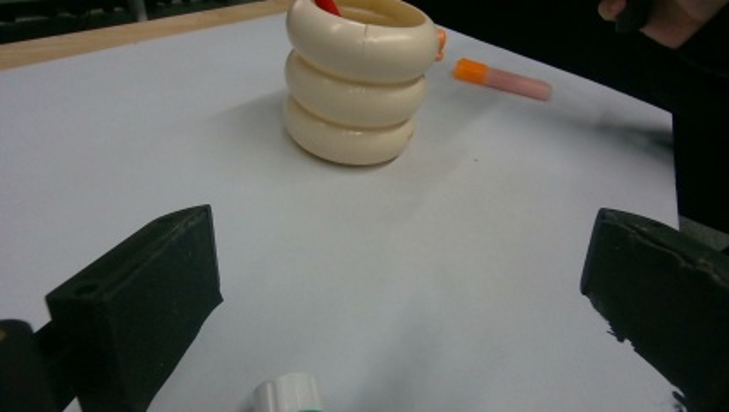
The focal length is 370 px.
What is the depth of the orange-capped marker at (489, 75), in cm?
43.4
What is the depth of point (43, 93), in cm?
27.9
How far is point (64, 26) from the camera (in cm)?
167.4
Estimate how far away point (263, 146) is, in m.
0.278
